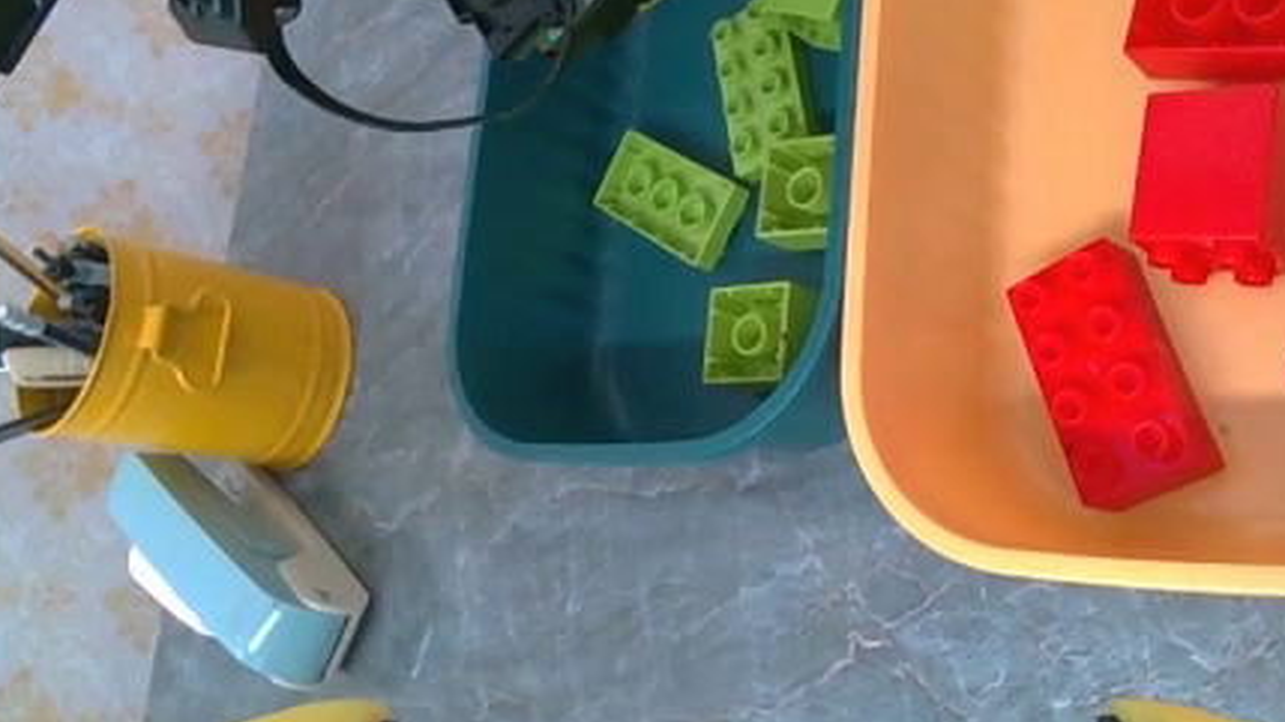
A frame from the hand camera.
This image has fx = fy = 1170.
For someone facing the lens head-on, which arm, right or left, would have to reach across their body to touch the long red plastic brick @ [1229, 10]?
right
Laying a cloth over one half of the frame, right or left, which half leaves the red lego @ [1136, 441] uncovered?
left
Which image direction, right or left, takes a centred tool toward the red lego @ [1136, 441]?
right
